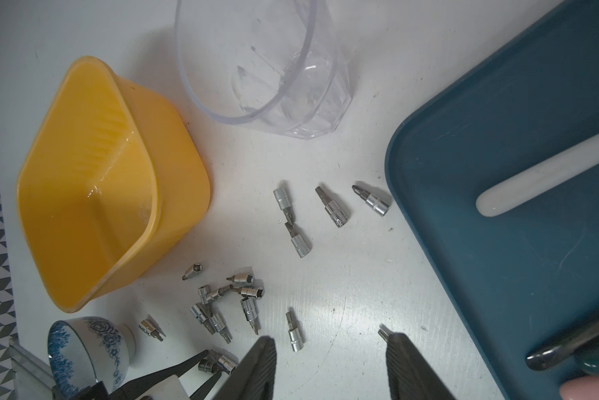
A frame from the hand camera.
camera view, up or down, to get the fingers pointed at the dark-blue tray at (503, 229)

Go up.

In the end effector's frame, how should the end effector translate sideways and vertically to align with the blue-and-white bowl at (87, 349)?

Move 10.3 inches left and 6.4 inches down.

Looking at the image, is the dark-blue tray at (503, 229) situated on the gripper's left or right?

Right, that's it.

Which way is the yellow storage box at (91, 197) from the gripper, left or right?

Left for the yellow storage box at (91, 197).

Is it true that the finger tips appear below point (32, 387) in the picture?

No.

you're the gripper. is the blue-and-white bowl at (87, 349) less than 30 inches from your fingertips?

yes

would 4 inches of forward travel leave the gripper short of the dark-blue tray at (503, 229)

no

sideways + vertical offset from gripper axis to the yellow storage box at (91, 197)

Shift 12.0 inches left and 1.5 inches down.

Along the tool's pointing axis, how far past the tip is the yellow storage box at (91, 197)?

Still 8.7 inches.

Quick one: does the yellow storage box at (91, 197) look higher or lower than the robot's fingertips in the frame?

The yellow storage box at (91, 197) is higher in the frame.

